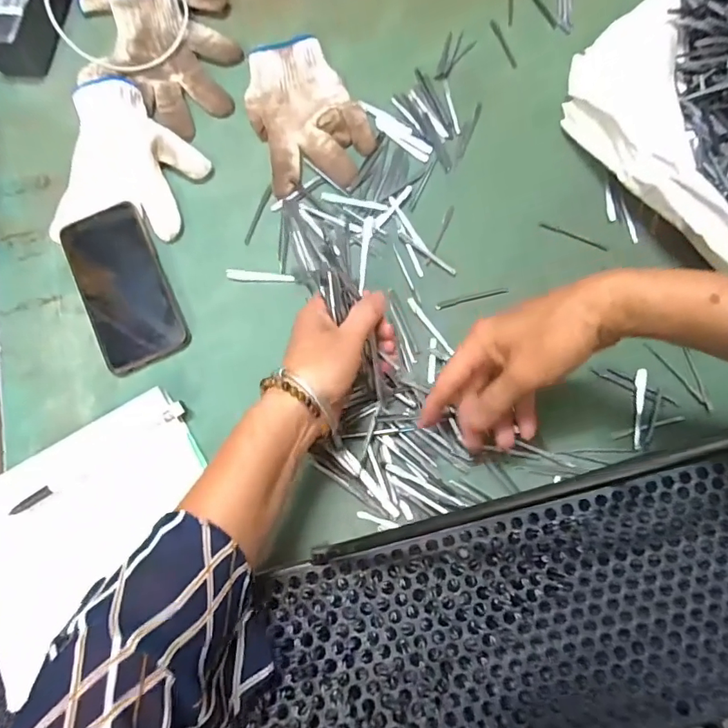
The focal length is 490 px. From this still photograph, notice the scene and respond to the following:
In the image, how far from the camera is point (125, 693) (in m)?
0.210

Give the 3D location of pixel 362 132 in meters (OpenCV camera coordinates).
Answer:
(-0.002, -0.232, 0.488)

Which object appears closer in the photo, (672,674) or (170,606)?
(170,606)

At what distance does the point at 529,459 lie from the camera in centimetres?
40.3

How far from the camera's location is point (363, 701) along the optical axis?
0.980 ft

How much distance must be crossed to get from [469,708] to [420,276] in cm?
33.2

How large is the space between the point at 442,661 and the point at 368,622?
51mm

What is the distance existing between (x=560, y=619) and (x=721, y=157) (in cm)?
42.3

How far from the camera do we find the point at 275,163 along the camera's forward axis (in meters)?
0.493

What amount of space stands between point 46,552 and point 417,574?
0.305 meters

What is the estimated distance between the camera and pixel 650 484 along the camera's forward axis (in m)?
0.328

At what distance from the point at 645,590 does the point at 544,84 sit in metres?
0.481

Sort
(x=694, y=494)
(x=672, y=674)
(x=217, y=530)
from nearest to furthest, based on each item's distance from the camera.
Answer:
1. (x=217, y=530)
2. (x=672, y=674)
3. (x=694, y=494)

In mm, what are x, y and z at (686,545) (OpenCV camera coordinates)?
(210, 118, 316)

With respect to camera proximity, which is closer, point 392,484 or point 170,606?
point 170,606

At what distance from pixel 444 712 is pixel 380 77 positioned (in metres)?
0.569

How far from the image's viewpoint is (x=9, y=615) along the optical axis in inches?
15.05

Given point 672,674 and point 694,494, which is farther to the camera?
point 694,494

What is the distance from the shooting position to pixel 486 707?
295mm

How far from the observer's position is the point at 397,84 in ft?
1.702

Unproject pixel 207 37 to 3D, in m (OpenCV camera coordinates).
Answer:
(-0.171, -0.357, 0.531)

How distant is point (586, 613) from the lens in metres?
0.307

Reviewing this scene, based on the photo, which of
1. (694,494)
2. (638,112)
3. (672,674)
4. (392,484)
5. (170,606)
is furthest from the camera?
(638,112)
